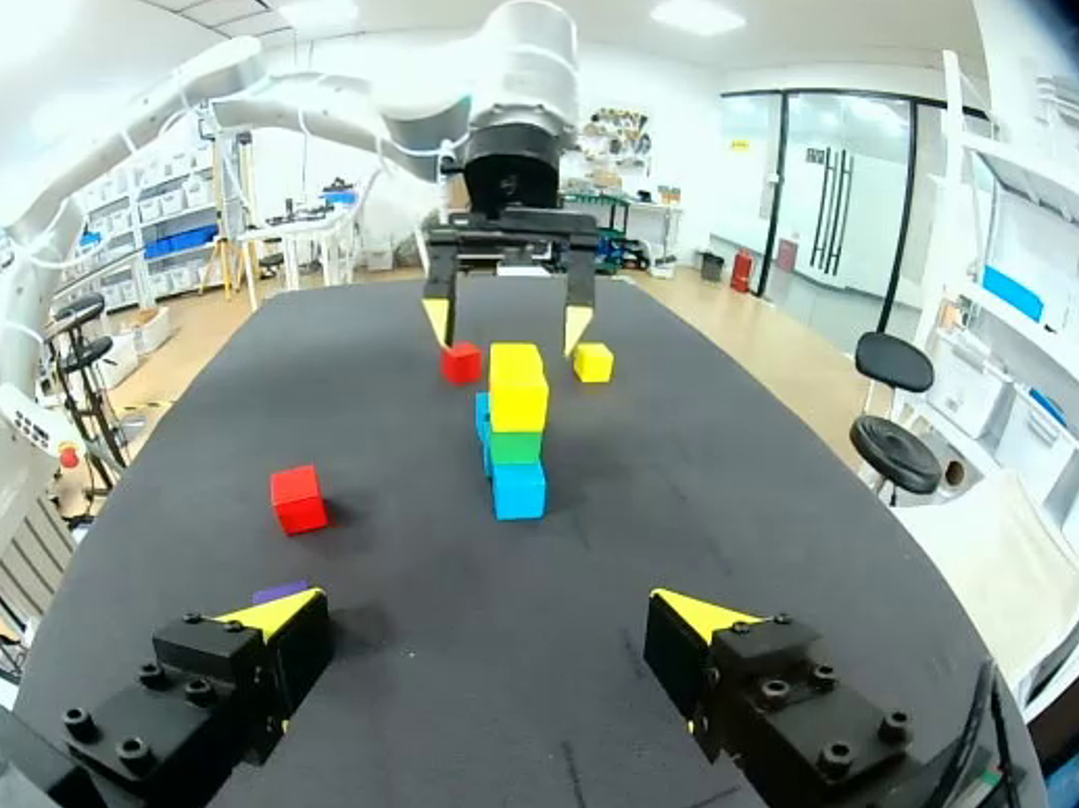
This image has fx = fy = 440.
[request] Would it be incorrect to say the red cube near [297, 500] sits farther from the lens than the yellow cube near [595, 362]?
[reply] Yes
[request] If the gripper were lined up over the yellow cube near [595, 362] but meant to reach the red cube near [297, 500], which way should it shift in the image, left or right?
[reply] Left
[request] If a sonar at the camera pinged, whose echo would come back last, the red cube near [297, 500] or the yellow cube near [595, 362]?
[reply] The yellow cube
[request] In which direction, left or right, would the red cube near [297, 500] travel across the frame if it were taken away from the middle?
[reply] Left
